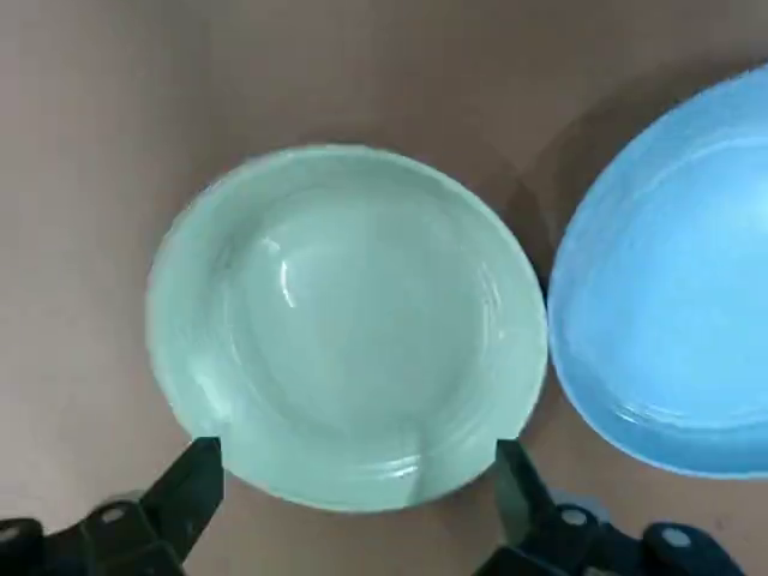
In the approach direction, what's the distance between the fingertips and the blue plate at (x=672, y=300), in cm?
9.6
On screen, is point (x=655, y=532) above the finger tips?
no
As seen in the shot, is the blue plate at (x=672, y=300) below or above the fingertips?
above
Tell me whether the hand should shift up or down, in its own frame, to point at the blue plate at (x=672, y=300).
up
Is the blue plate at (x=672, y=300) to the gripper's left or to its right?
right
